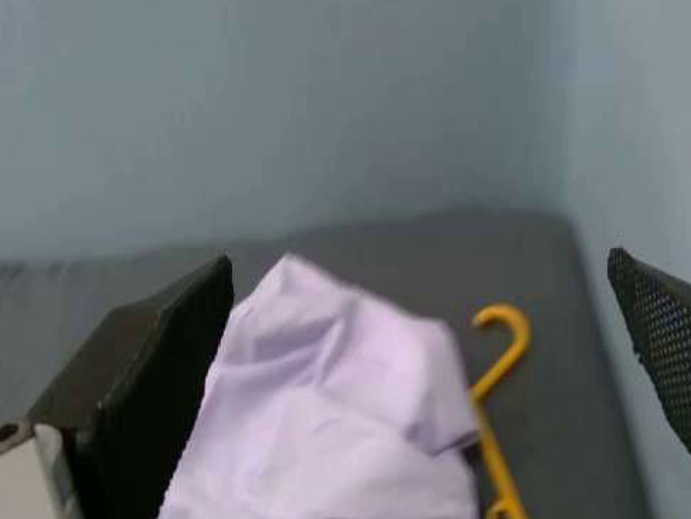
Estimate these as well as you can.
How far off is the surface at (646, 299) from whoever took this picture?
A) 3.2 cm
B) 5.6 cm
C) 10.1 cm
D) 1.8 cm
C) 10.1 cm
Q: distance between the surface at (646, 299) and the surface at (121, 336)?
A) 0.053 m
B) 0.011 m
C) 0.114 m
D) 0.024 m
C) 0.114 m
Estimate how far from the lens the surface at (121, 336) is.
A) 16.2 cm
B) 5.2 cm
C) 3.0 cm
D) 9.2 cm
D) 9.2 cm
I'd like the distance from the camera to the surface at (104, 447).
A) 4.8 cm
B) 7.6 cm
B) 7.6 cm
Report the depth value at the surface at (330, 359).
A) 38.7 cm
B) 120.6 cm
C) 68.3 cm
A) 38.7 cm
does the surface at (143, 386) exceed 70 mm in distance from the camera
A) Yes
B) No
A) Yes
